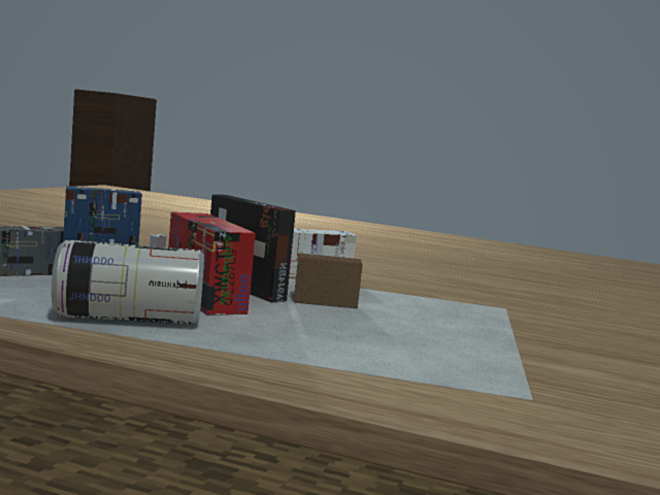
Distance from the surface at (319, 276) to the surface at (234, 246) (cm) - 12 cm
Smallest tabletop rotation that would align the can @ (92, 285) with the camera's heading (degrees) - 79 deg
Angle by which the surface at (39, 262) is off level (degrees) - 90 deg
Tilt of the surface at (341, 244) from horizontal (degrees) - 90 deg
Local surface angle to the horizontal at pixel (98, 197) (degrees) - 90 deg
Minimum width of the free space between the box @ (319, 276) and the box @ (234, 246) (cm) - 7 cm
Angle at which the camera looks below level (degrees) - 9 deg
